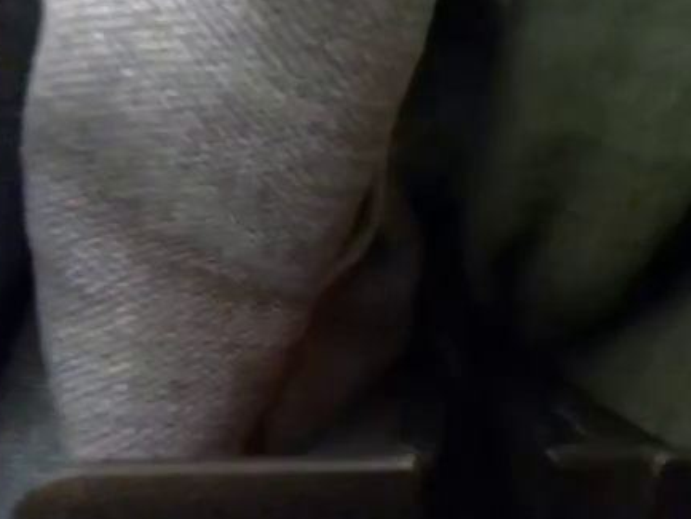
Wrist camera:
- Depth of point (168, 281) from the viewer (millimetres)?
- Approximately 69mm
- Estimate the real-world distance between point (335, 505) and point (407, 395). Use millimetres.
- Approximately 36mm
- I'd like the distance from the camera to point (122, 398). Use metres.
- Approximately 0.074m
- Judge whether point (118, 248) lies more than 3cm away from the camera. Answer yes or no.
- Yes
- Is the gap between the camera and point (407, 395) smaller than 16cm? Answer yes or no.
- Yes
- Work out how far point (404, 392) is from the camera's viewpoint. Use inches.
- Approximately 2.8in
